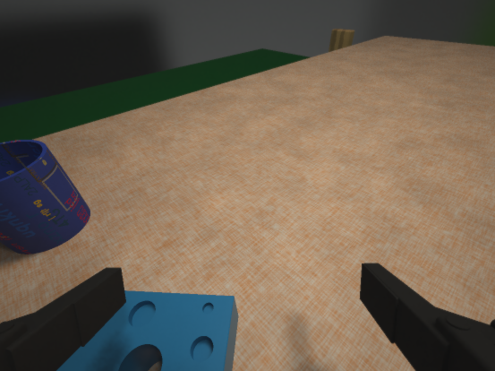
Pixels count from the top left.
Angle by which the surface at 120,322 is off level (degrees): 0°
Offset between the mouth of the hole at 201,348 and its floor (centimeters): 0.7 cm
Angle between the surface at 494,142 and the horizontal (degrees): 0°
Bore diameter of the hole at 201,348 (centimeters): 1.2 cm
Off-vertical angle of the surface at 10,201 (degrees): 1°
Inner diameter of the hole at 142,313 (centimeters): 1.5 cm
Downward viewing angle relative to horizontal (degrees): 39°
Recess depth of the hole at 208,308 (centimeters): 0.4 cm
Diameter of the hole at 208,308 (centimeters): 0.7 cm
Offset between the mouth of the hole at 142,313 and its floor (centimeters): 0.5 cm
